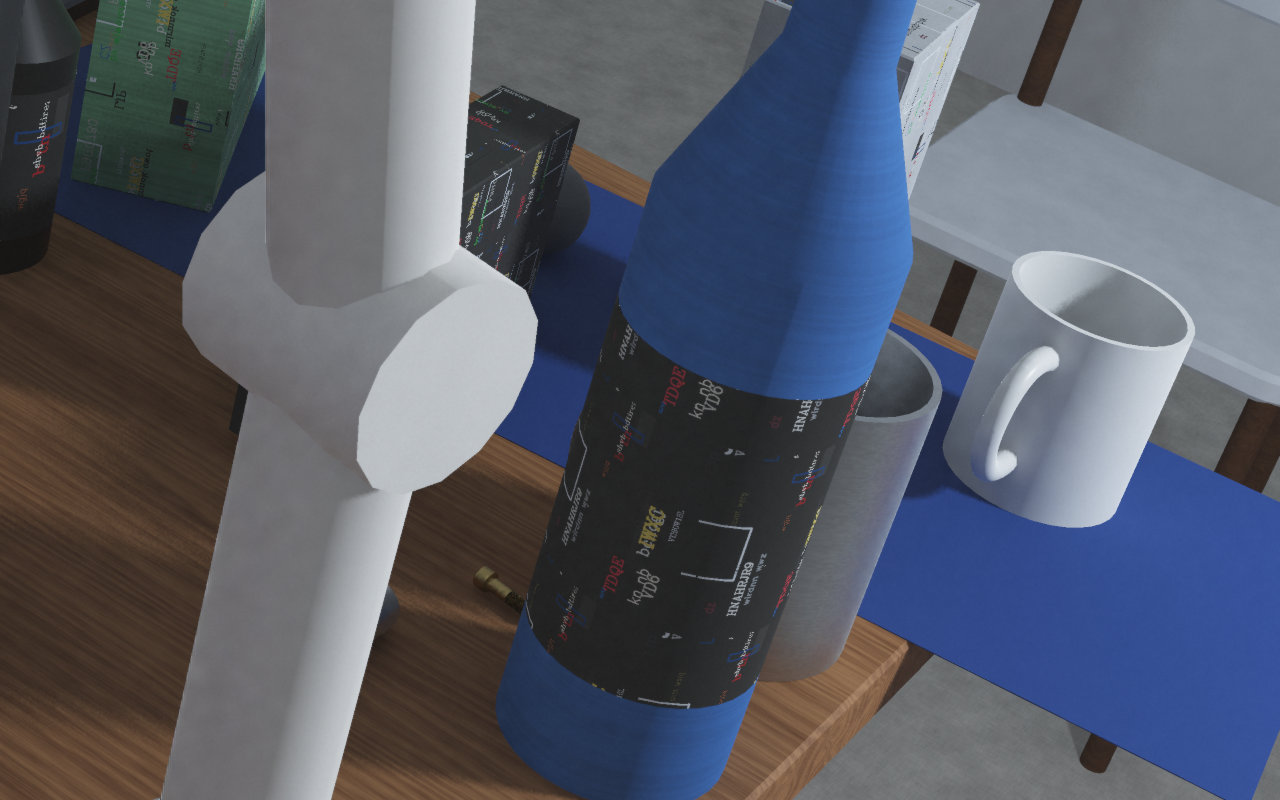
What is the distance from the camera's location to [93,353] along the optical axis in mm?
840

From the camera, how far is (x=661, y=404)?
63.9cm

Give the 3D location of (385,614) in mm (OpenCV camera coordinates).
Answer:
(-80, 68, 731)

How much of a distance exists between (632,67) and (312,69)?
309.2 cm

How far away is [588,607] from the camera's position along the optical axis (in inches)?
26.60

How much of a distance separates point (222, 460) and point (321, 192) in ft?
1.18

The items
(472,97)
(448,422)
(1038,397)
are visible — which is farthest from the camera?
(472,97)

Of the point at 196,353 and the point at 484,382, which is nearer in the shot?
the point at 484,382

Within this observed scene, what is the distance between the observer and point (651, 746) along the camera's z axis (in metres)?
0.69

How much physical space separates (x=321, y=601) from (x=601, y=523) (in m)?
0.16

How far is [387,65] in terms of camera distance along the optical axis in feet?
1.44

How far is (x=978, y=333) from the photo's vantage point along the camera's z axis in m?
3.04

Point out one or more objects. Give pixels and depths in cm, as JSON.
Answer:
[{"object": "mug", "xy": [1066, 388], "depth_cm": 89.1}]

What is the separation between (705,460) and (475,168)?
0.25 metres

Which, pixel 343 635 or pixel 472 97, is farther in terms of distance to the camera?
pixel 472 97

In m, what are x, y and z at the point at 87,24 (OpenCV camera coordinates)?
(-0.258, -0.175, 1.079)

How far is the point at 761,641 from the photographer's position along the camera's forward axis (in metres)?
0.69

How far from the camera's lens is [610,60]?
3.50 meters
